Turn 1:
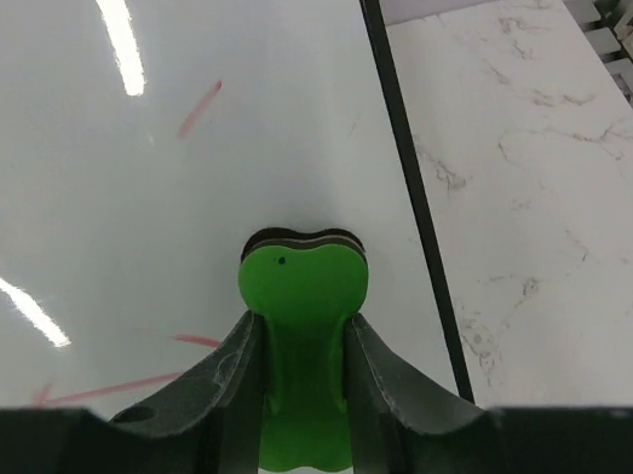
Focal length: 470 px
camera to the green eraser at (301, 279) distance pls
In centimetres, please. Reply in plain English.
I'd say 13.1 centimeters.
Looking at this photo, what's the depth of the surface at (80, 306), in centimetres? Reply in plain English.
14.6 centimeters or so.
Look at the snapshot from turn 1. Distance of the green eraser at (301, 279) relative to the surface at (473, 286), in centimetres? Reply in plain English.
Just about 15.7 centimeters.
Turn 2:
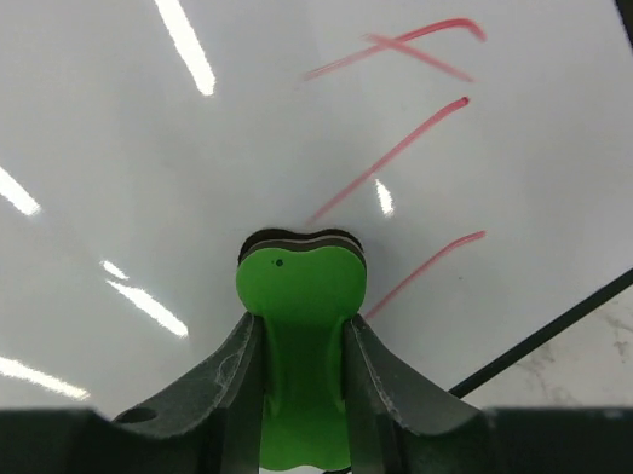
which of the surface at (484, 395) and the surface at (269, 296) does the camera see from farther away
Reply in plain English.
The surface at (484, 395) is the farther one.
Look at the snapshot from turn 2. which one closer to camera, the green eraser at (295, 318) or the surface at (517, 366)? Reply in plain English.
Going with the green eraser at (295, 318).
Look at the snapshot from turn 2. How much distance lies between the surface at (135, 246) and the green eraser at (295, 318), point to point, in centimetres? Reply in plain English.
Somewhere around 5.7 centimeters.
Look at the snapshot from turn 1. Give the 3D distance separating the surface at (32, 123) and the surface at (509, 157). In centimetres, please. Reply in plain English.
roughly 25.4 centimeters
